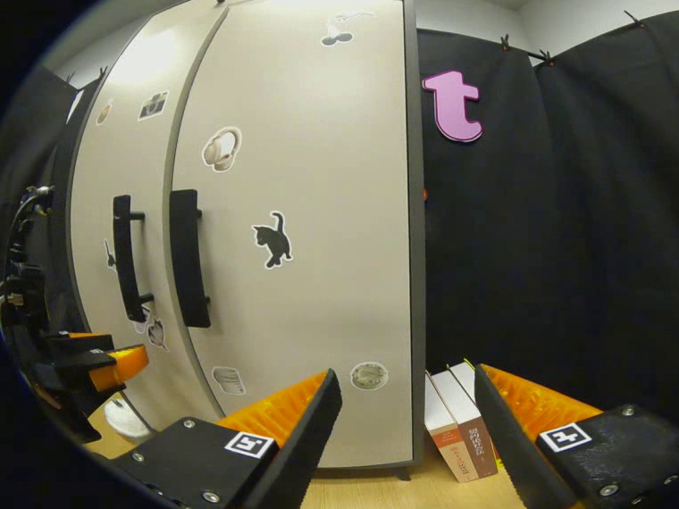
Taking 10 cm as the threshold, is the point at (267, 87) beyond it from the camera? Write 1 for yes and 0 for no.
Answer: 1
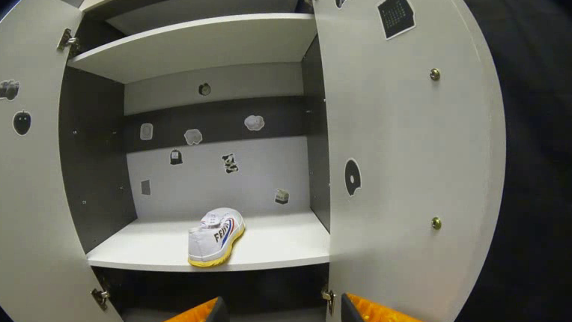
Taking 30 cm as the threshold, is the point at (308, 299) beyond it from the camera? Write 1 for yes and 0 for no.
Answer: 1
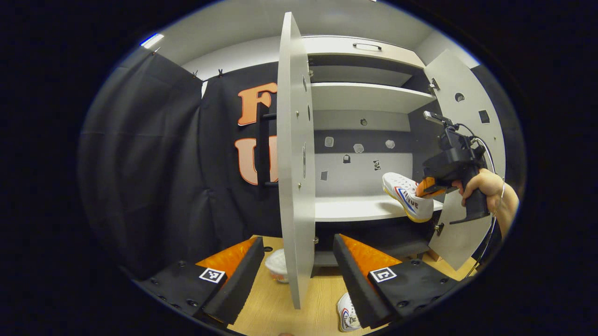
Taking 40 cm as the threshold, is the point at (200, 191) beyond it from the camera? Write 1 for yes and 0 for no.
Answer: 1
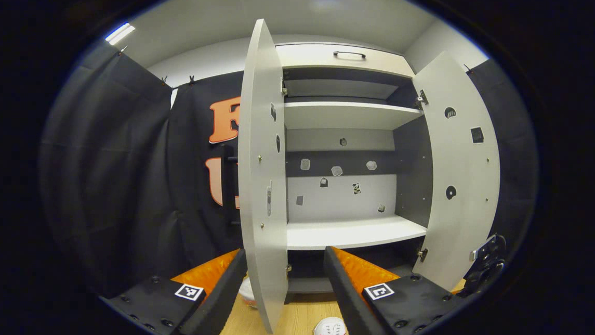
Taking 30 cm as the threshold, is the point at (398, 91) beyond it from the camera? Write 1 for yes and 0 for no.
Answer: 1
